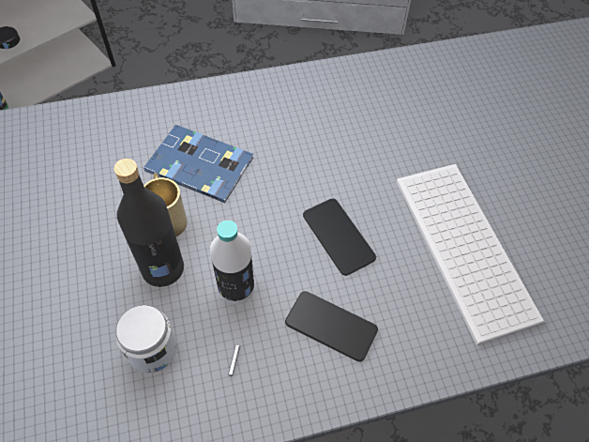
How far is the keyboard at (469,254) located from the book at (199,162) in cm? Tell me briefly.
I'd say 55.2cm.
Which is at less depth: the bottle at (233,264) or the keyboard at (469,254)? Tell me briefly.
I'd say the bottle.
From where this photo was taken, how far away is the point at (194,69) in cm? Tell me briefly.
Depth: 246.3cm.
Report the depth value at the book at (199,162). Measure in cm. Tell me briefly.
Roughly 120.7cm.
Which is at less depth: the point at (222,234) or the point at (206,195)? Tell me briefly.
The point at (222,234) is nearer.
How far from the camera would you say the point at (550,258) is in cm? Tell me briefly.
Estimated at 111.6cm.
